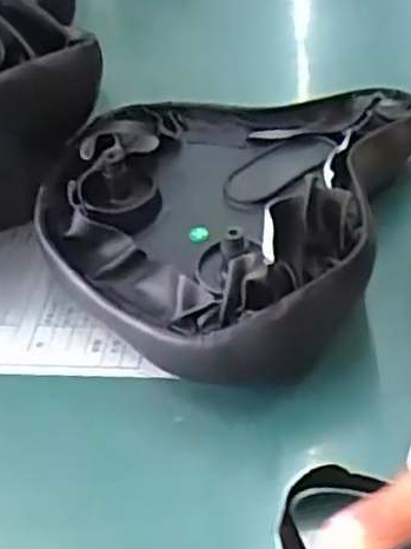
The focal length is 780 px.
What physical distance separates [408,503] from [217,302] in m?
0.15

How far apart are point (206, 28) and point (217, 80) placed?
3.07 inches

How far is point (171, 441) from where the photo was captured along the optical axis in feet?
1.23

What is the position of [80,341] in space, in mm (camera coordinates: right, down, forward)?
(-66, 36, 424)

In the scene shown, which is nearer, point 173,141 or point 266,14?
point 173,141

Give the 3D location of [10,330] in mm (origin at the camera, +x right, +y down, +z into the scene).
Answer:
(-105, 31, 434)

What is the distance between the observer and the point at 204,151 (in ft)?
1.48

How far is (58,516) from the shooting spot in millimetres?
354

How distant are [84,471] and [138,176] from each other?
16.0 cm

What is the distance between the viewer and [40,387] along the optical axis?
0.41 meters

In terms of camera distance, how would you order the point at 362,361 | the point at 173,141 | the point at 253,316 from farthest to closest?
the point at 173,141 > the point at 362,361 > the point at 253,316

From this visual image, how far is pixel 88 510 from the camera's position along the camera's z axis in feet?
1.16

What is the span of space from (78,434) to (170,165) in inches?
6.22

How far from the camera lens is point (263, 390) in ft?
1.25

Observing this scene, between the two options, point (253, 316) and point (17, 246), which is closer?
point (253, 316)

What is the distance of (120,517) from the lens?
1.153 ft

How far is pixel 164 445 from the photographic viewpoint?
0.37 meters

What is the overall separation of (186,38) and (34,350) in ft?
1.82

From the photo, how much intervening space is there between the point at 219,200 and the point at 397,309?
113 mm

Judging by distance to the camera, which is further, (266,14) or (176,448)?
(266,14)

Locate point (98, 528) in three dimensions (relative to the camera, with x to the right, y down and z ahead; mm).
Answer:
(-48, 114, 348)

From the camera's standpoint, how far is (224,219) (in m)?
0.42

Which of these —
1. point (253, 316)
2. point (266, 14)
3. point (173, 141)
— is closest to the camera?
point (253, 316)
